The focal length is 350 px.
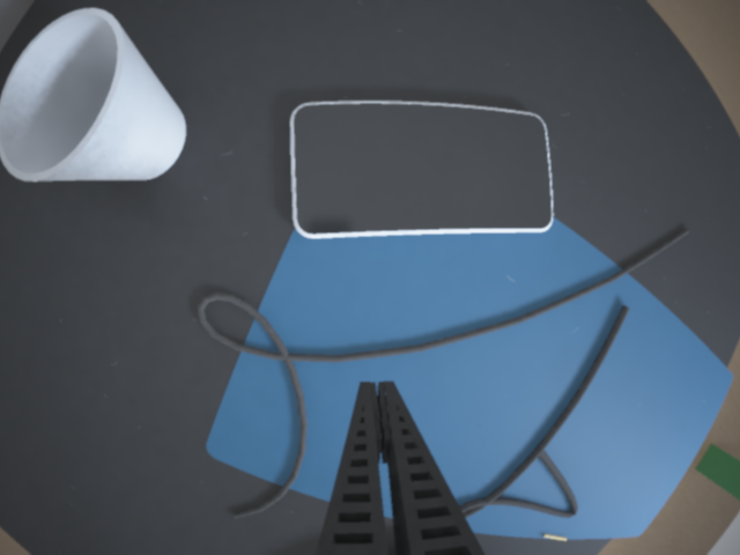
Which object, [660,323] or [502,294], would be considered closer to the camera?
[502,294]

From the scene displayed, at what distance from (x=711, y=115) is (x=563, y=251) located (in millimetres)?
284

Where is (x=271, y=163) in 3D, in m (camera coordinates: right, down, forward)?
(-0.055, -0.064, 0.186)

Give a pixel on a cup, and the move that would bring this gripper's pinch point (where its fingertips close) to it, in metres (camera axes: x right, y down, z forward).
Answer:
(73, 98), offset (-0.157, -0.144, -0.022)

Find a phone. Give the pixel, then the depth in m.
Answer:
(417, 169), 0.188 m

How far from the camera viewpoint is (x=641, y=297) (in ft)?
0.75

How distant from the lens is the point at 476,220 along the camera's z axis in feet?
0.64

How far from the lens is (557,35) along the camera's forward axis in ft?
0.64

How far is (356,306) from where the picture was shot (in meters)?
0.20

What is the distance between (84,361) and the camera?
0.606 feet

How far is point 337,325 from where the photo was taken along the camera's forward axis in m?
0.20

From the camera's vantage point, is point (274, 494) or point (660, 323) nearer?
point (274, 494)

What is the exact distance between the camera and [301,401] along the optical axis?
0.657 ft

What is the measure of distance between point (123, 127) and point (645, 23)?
16.48 inches

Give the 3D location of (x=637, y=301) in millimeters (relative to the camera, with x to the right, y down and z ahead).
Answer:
(215, 19, 227)

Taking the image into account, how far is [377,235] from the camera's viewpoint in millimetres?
191

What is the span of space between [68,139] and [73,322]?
0.12 m

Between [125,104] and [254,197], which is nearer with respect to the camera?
[125,104]

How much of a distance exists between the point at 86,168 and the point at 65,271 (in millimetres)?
125
